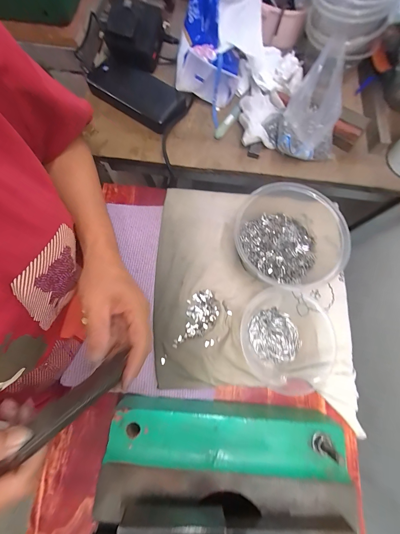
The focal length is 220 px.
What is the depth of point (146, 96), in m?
0.35
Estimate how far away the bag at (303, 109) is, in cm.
30.5
